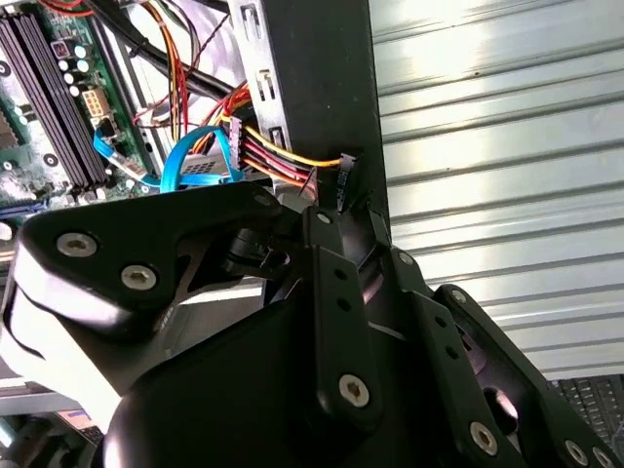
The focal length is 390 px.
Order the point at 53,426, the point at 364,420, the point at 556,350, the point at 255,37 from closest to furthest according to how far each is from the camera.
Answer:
the point at 364,420 → the point at 255,37 → the point at 556,350 → the point at 53,426

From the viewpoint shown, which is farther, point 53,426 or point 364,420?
point 53,426

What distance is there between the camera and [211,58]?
12.02 inches

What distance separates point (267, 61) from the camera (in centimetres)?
14.8

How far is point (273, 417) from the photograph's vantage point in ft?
0.206

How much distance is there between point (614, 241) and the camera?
383 millimetres

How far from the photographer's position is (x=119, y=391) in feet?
0.204

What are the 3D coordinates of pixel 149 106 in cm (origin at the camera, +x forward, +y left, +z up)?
(31.9, 13.4, 10.4)

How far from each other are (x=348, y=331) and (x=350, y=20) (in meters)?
0.112

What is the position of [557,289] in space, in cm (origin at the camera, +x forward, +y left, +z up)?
(41.5, -26.8, -6.2)

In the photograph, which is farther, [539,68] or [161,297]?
[539,68]

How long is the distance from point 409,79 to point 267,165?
0.203m

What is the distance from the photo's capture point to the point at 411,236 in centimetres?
39.0

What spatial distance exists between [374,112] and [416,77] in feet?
0.625

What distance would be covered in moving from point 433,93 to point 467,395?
0.294 metres

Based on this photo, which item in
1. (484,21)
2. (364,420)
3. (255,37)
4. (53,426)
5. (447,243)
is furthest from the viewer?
(53,426)

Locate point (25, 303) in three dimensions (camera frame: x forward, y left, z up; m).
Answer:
(0.068, 0.051, -0.013)

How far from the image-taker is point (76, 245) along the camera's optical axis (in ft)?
0.228

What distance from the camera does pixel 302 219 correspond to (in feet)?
0.398

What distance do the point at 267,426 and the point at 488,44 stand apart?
331 millimetres

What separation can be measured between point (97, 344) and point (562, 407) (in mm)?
101

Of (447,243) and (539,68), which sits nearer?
(539,68)

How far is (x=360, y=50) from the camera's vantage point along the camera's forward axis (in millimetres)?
141
